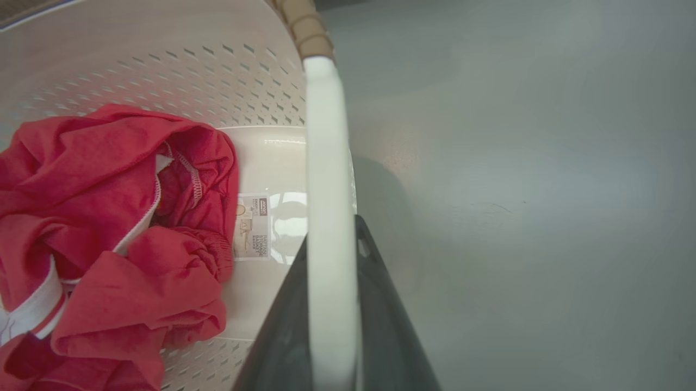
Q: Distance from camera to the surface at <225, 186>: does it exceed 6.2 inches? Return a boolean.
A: True
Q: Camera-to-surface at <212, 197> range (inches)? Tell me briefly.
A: Close to 9.5 inches.
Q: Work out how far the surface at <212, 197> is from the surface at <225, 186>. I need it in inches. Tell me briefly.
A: Around 0.6 inches.
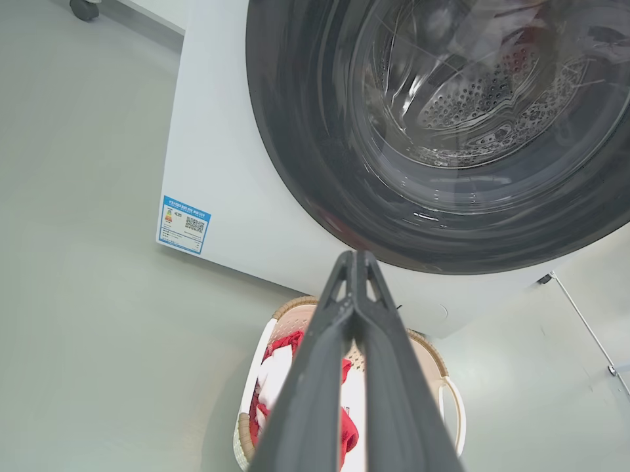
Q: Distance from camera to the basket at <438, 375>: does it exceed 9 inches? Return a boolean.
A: True
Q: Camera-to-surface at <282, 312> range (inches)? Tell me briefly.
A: Close to 17.8 inches.
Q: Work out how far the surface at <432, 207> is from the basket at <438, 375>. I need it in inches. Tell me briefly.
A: Around 10.7 inches.
